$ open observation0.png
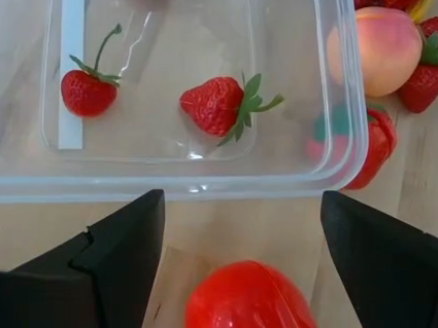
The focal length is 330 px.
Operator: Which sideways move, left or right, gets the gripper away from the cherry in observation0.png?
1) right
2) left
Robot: 1
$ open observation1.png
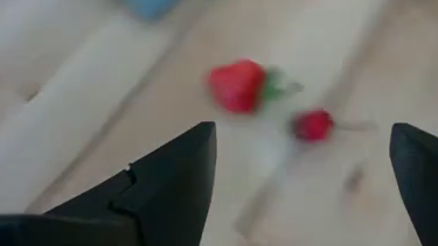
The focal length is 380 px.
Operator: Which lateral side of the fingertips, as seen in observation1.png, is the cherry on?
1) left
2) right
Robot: 2
